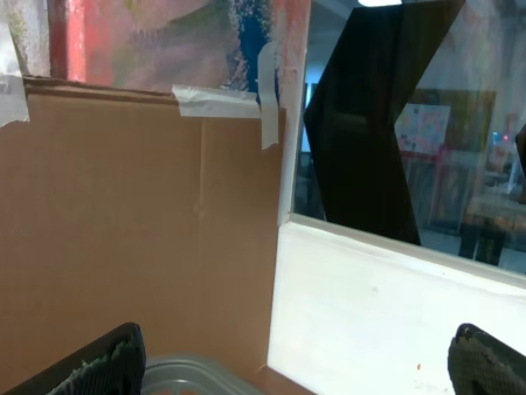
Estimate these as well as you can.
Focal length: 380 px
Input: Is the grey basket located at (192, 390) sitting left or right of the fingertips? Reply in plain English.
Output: The answer is left.
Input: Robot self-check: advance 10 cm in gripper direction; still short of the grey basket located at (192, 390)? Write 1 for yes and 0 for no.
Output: 1
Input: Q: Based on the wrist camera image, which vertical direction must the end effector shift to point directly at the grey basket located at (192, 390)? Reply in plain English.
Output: Camera frame says down.
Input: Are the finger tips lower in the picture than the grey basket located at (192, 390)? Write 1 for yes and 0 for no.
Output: 0.
